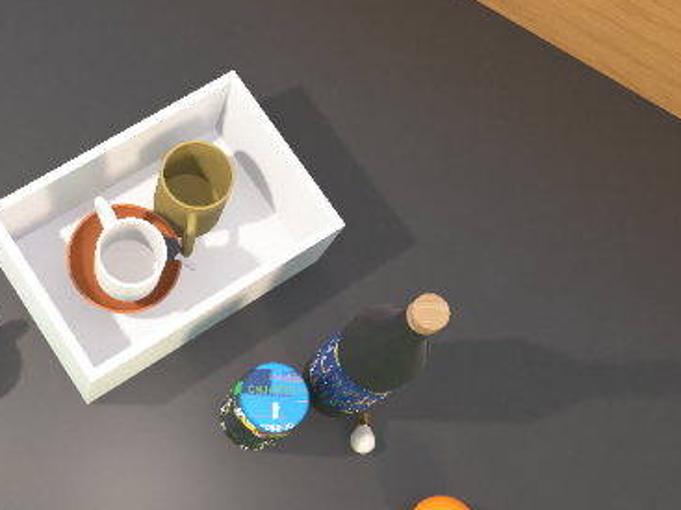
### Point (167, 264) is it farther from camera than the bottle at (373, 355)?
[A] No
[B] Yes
B

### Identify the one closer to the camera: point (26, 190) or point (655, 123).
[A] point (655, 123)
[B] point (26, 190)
B

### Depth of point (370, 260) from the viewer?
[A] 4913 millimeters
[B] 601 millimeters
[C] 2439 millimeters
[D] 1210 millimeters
D

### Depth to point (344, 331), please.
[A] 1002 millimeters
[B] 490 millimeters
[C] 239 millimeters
A

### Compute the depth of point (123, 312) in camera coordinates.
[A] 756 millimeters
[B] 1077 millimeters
B

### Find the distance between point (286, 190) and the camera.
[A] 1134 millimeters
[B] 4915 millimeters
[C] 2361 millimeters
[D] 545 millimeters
A

